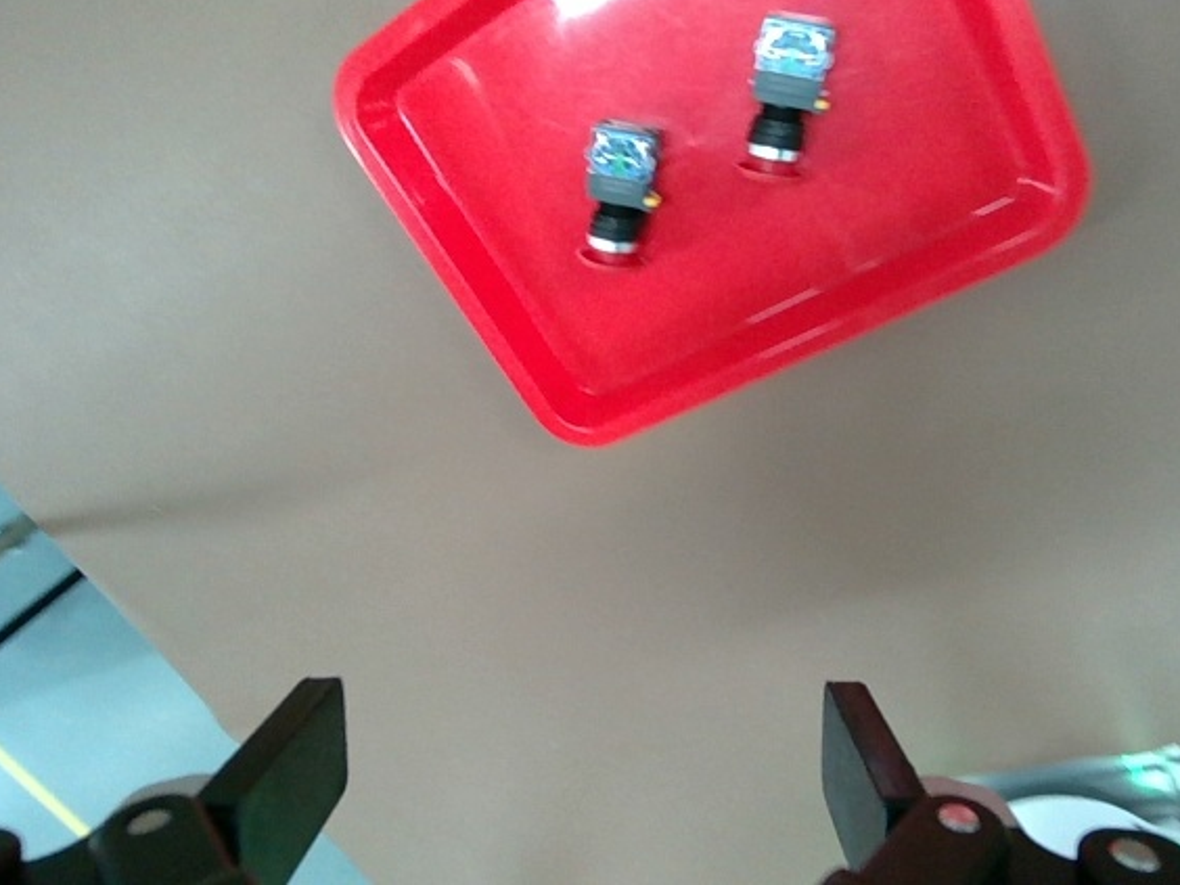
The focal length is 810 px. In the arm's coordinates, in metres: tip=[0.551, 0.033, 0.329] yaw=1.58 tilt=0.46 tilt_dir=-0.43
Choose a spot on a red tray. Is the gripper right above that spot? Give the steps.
Red tray: at (620, 5)
Where the gripper would land: (740, 217)
Gap right in the picture ≈ -0.066 m
Gap up in the picture ≈ 0.109 m
Picture right, in the arm's axes = (cos(yaw), sin(yaw)) = (cos(1.58), sin(1.58)) = (-0.009, 1.000)
Picture up, in the arm's axes = (-sin(yaw), cos(yaw)) = (-1.000, -0.009)
Move = gap right × picture right + gap up × picture up = -0.066 × (-0.009, 1.000) + 0.109 × (-1.000, -0.009) = (-0.108, -0.067) m
New position = tip + move = (0.551, 0.033) + (-0.108, -0.067) = (0.443, -0.034) m
Length of the move = √((-0.108)² + (-0.067)²) = 0.127 m
Lined up (within 0.02 m)? 0.127 ≥ 0.02, so no
